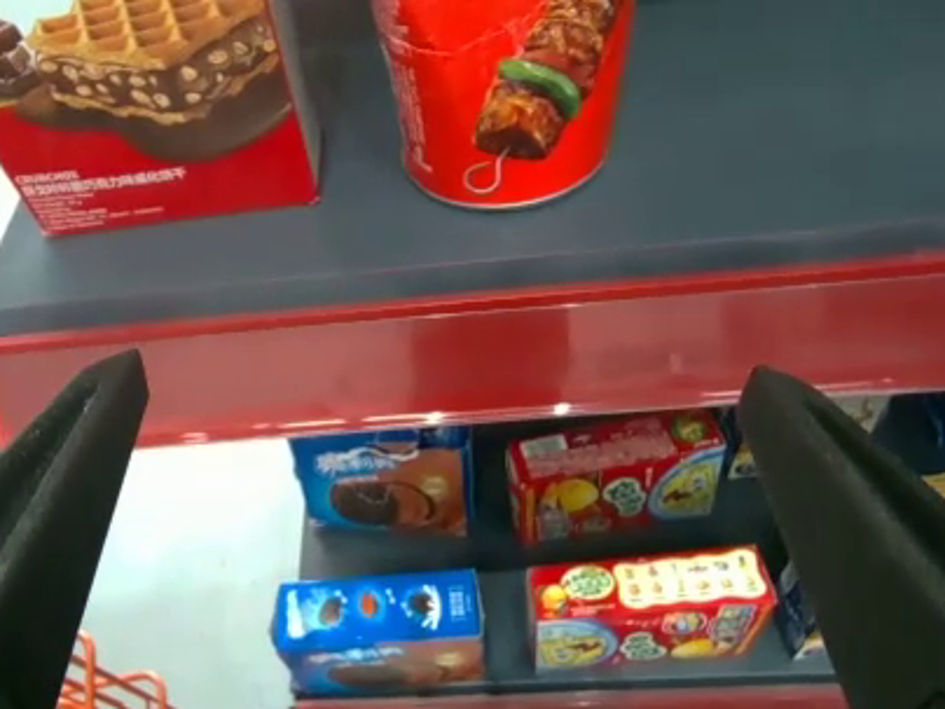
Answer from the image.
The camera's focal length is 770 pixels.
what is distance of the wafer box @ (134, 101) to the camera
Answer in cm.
22.1 centimeters.
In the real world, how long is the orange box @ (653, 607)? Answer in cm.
15.1 centimeters.
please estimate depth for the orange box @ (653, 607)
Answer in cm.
48.9 centimeters.
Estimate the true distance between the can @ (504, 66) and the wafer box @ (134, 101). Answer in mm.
106 millimeters.
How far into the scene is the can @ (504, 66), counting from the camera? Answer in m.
0.204 meters.
